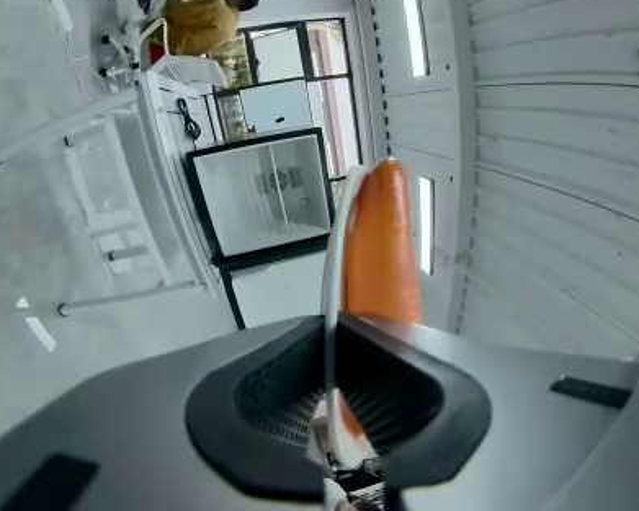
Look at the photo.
Please report the distance between the lens and pixel (103, 177).
roughly 101.7 centimeters
Please report the distance between the lens and the carrot near (378, 247).
roughly 12.3 centimeters
Please report the distance between the lens and pixel (543, 284).
roughly 165.0 centimeters
Please report the distance between the lens and pixel (283, 175).
roughly 98.1 centimeters
